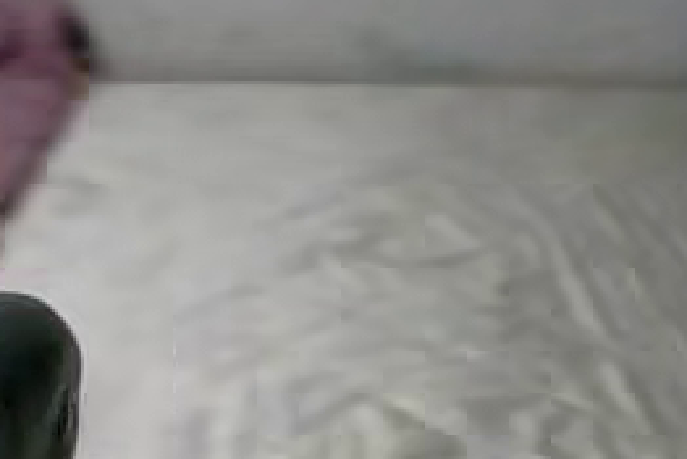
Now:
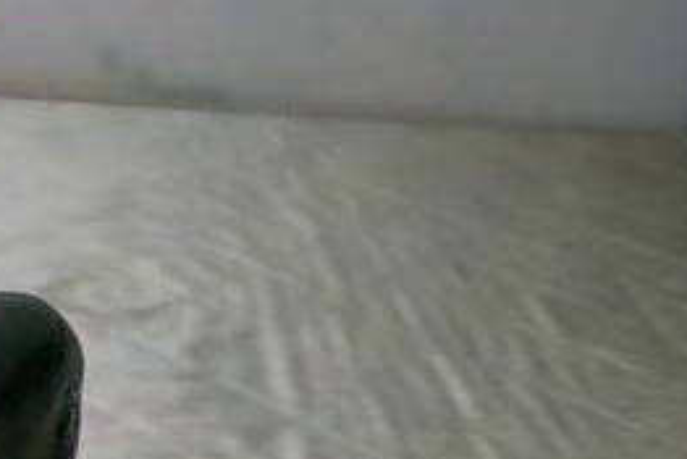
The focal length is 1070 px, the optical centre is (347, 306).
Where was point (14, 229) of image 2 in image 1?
[316, 194]
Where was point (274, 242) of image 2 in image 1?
[552, 197]
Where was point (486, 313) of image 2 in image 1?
out of view
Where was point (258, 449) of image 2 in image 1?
[578, 372]
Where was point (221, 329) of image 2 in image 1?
[521, 272]
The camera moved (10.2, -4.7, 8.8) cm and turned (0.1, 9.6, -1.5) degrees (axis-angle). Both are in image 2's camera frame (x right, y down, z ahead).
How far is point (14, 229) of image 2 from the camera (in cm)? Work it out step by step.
Same point in image 1: (316, 194)
Lens distortion: small
With the camera's turn undone = (316, 194) rotated by (-0.1, -9.6, 1.5) degrees = (137, 191)
Shift in x = 137 - 14 = 123 px
Pixels from centre = 137 - 347 = -210 px
Depth = (focal length · move right - pixels from centre · move ahead) / shift = (1070 · 10.2 - (-210) · 8.8) / 123 = (10914 - (-1848)) / 123 = 12762 / 123 = 103.8 cm
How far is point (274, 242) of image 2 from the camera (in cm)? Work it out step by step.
Same point in image 1: (552, 197)
Lens distortion: small
With the camera's turn undone = (552, 197) rotated by (-0.1, -9.6, 1.5) degrees = (373, 204)
Shift in x = 373 - 274 = 99 px
Pixels from centre = 373 - 347 = 26 px
Depth = (focal length · move right - pixels from centre · move ahead) / shift = (1070 · 10.2 - 26 · 8.8) / 99 = (10914 - 228.8) / 99 = 10685.2 / 99 = 107.9 cm
